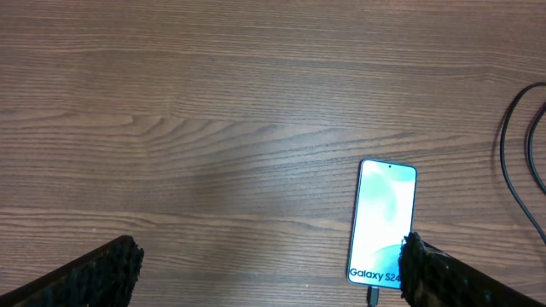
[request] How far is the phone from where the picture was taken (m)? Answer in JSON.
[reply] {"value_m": 0.360}
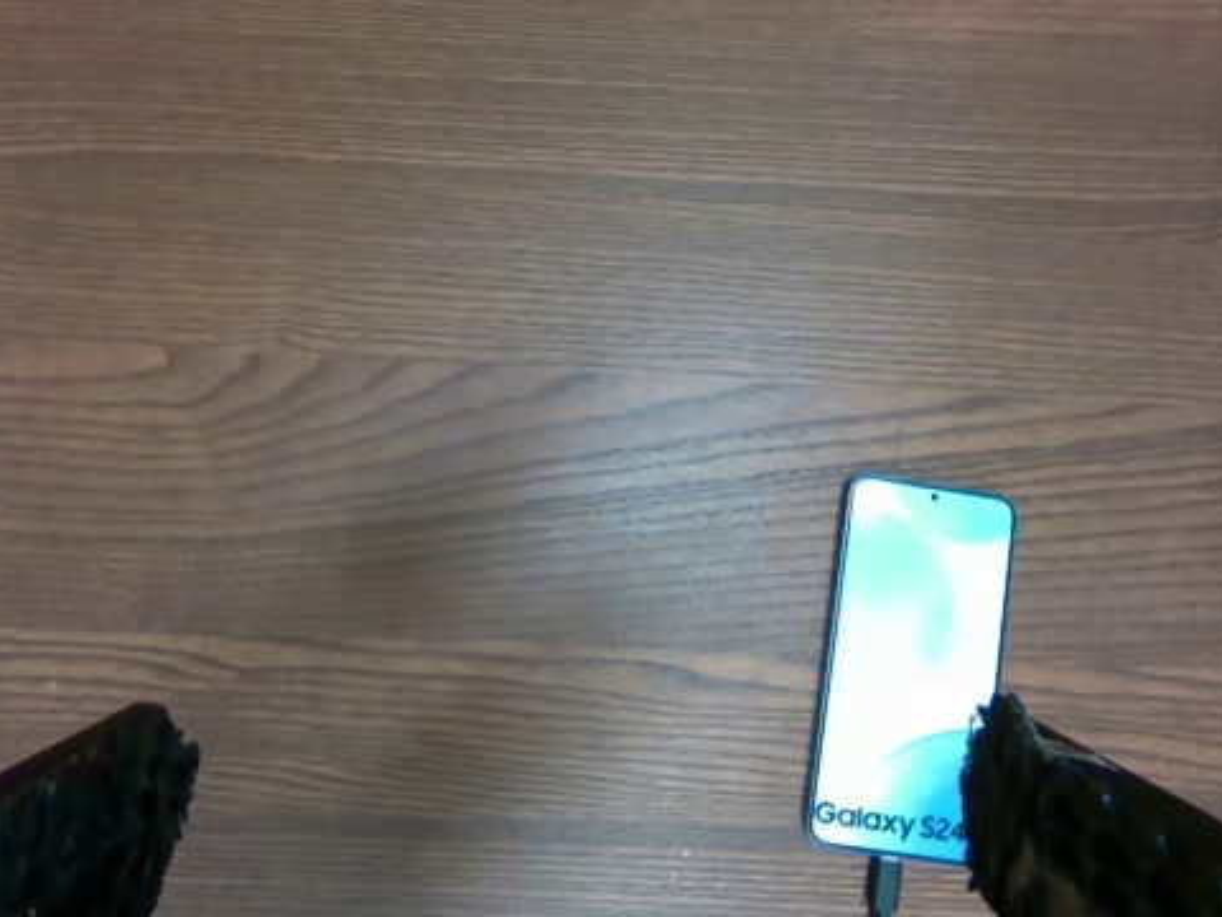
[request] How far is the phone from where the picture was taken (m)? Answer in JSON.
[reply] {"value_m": 0.359}
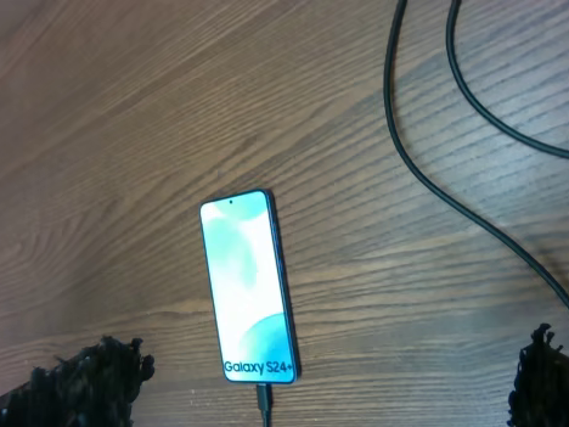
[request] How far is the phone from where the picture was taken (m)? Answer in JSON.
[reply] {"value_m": 0.331}
